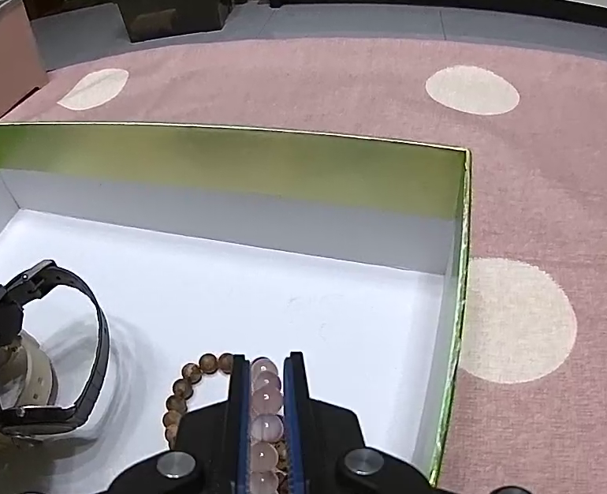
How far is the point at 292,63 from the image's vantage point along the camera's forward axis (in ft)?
1.238

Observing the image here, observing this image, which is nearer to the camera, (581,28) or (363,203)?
(363,203)

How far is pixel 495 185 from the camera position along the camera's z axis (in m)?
0.263

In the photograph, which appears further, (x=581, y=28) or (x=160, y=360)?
(x=581, y=28)

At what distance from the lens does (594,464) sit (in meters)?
0.152

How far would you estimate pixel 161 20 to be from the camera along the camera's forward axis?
1530mm

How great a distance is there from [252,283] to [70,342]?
0.094m

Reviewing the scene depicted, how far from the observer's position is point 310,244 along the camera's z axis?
228 millimetres

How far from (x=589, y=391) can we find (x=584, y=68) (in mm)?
294

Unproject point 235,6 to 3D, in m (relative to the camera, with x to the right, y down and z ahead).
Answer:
(-0.251, -0.925, 1.696)

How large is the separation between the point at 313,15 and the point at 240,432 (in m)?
1.691

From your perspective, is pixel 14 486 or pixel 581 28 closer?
pixel 14 486

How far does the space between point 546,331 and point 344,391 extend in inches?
3.74

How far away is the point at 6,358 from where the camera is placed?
0.168 m

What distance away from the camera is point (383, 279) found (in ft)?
0.728

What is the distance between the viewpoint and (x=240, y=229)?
0.235 m

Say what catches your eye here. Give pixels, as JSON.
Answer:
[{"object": "pale pink bead bracelet", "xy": [266, 421]}]

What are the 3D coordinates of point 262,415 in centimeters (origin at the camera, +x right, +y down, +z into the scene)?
(-1.0, 4.3, 11.7)
